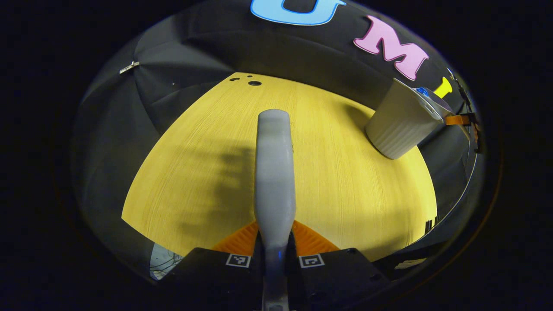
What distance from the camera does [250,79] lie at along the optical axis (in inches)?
20.82

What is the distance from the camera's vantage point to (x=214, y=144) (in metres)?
0.286

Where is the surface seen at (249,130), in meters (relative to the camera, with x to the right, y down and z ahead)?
(-0.066, -0.078, 0.329)

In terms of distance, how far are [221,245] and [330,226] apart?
21.3cm

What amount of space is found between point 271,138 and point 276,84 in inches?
20.86

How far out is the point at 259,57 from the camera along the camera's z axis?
0.465 m

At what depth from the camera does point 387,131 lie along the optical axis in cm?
33.3

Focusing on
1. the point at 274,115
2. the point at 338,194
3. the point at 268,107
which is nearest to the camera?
the point at 274,115

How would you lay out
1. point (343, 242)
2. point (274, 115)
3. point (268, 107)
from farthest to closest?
point (268, 107), point (343, 242), point (274, 115)

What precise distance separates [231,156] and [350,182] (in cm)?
27.8

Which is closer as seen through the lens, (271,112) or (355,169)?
(271,112)

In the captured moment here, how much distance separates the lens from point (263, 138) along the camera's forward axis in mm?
131

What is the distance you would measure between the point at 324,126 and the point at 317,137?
6.9 centimetres

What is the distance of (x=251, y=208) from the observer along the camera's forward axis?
219 millimetres

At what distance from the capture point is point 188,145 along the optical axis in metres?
0.269

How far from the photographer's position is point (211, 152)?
0.272m

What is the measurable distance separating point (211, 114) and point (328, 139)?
0.342 metres

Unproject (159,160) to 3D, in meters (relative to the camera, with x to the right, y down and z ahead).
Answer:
(-0.259, 0.006, 0.228)

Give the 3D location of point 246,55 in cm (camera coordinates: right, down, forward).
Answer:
(-13.2, -52.9, 45.5)

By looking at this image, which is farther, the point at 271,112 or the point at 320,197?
the point at 320,197

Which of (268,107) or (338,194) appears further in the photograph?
(268,107)

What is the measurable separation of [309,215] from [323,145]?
8.14 inches

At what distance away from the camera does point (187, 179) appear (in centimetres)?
22.4
